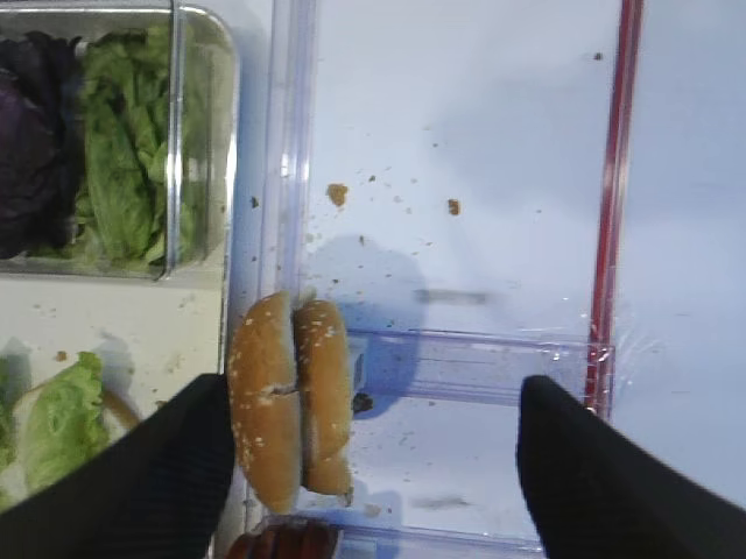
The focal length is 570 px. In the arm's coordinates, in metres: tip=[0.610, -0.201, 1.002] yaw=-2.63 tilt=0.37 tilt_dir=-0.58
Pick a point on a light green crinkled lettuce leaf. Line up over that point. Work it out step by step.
Light green crinkled lettuce leaf: at (65, 433)
Spot straight below the gripper: (434, 304)
Gap right in the picture ≈ -0.185 m
Gap up in the picture ≈ -0.067 m
Picture right, in the arm's axes = (cos(yaw), sin(yaw)) = (cos(-2.63), sin(-2.63)) = (-0.872, -0.490)
Picture up, in the arm's axes = (-sin(yaw), cos(yaw)) = (0.490, -0.872)
Move = gap right × picture right + gap up × picture up = -0.185 × (-0.872, -0.490) + (-0.067) × (0.490, -0.872) = (0.128, 0.149) m
New position = tip + move = (0.610, -0.201) + (0.128, 0.149) = (0.738, -0.052) m
Length of the move = √(0.128² + 0.149²) = 0.196 m
Lined up to begin with (within 0.02 m)? 0.196 ≥ 0.02, so no
